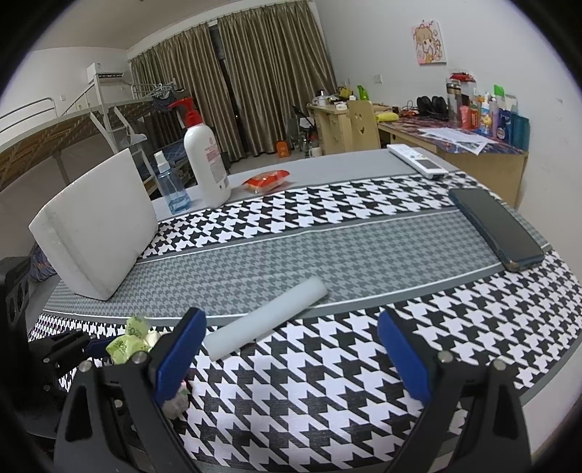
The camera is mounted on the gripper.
width (the white foam stick): 0.8 inches
